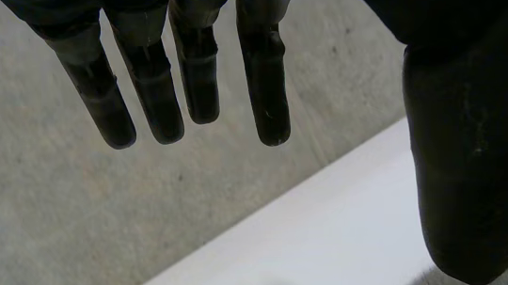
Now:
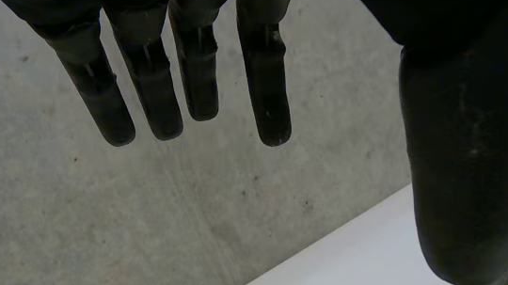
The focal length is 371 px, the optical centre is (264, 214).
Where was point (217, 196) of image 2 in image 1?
[305, 53]
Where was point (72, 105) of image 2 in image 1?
out of view
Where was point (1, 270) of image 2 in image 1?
[79, 141]
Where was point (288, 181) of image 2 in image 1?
[384, 35]
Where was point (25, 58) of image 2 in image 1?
out of view
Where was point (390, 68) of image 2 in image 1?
out of view
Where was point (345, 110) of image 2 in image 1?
out of view
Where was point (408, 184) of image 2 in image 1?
out of view
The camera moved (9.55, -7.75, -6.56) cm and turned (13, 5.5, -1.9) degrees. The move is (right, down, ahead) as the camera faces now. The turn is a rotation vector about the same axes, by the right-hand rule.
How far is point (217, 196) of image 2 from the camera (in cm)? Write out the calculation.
Match in image 1: (305, 53)
Lens distortion: small
Without the rotation = (305, 53) rotated by (-13, -5.5, 1.9) degrees = (271, 147)
Disparity in x = 271 - 217 = 54 px
Pixels from centre = 271 - 264 = 7 px
Depth = (focal length × move right - pixels from centre × move ahead) / disparity = (371 × 9.55 - 7 × (-6.56)) / 54 = (3543.05 - (-45.92)) / 54 = 3588.97 / 54 = 66.5 cm
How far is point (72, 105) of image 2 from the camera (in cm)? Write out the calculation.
Match in image 1: out of view, so can't triangulate
Depth ≈ 58.5 cm
